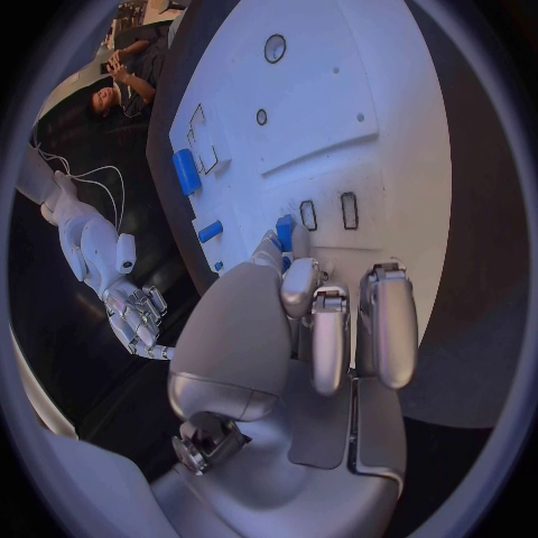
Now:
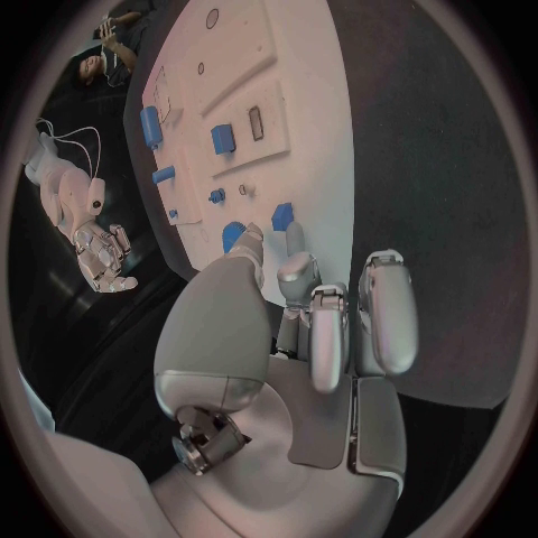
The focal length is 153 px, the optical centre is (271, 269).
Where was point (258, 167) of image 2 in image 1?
[341, 252]
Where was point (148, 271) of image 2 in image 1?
[177, 298]
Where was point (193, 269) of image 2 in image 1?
hidden
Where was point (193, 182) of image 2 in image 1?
[246, 241]
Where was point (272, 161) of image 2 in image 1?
[361, 251]
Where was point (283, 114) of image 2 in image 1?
[382, 209]
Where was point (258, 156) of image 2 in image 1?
[347, 246]
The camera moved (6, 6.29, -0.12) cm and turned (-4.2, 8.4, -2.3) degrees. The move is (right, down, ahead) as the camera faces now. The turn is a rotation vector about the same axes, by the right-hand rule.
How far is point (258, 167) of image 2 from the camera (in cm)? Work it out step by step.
Same point in image 1: (341, 252)
Lens distortion: too large to triangulate
Estimated depth ≈ 14.3 cm
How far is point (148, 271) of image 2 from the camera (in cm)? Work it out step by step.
Same point in image 1: (177, 298)
Lens distortion: too large to triangulate
Estimated depth ≈ 101.3 cm
